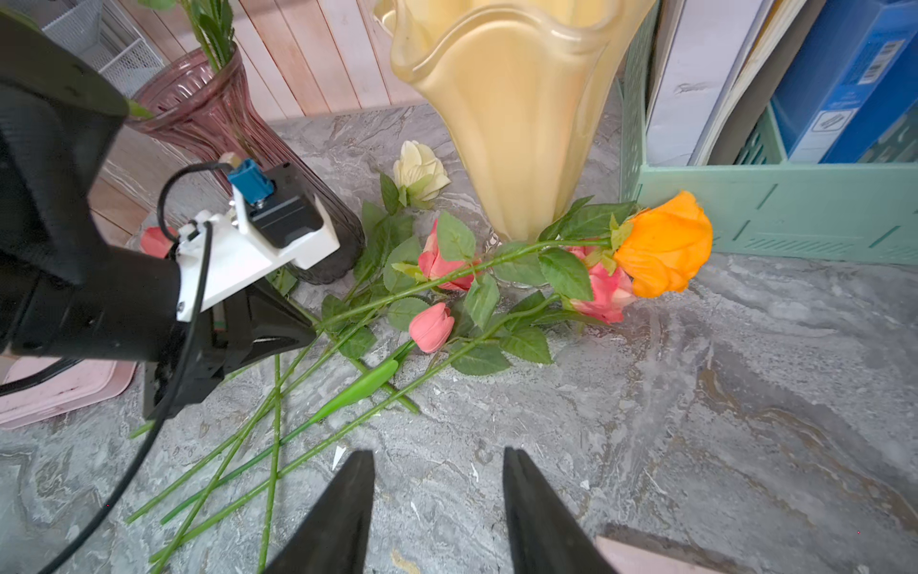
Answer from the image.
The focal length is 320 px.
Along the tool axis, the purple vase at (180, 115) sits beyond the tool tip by 7.3 inches.
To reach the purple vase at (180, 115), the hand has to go left.
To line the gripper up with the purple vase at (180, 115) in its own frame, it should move 7.3 inches to the left and 3.4 inches up.
